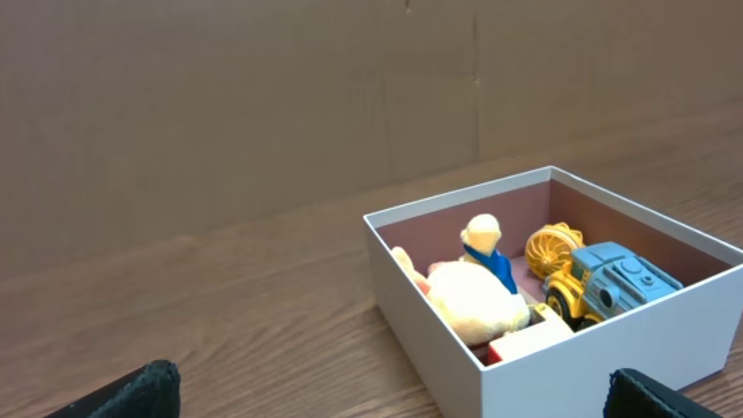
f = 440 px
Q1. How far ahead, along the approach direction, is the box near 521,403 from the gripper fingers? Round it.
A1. 9 cm

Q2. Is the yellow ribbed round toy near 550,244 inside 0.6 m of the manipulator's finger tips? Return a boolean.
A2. true

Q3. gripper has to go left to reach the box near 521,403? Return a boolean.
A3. false

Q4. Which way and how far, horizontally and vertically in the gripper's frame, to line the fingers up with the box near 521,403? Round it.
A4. right 7 cm, then down 11 cm

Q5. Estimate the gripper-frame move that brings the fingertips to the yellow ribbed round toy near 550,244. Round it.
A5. right 14 cm, then down 11 cm, then forward 27 cm

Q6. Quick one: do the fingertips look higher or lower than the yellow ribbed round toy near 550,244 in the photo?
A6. lower

